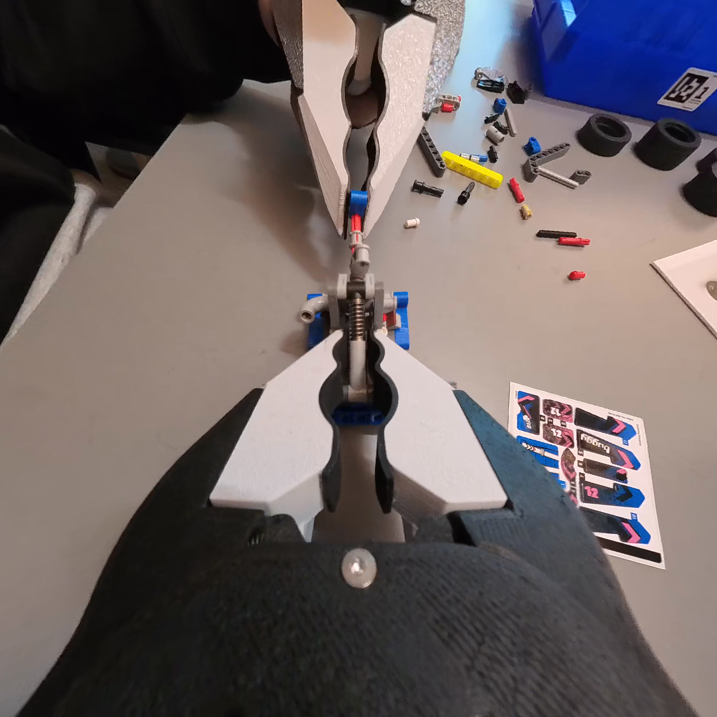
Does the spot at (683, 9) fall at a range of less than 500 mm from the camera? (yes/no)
yes
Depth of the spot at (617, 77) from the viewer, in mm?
around 294 mm
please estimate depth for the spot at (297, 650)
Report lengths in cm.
around 4.1 cm
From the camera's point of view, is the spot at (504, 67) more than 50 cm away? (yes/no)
no
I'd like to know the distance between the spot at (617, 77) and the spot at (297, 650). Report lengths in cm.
around 48.1 cm
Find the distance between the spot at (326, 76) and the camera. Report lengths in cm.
around 14.1 cm
